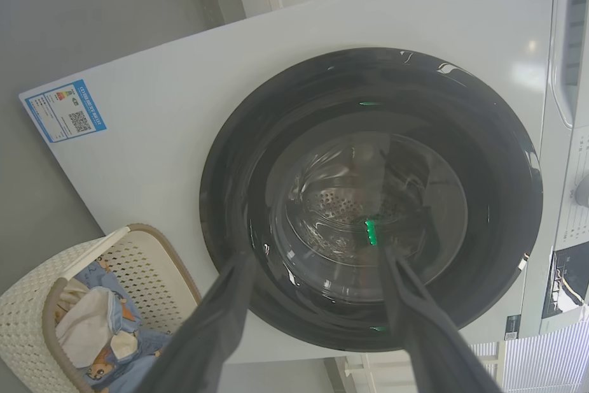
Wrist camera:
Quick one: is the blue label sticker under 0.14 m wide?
yes
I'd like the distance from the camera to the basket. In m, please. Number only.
0.530
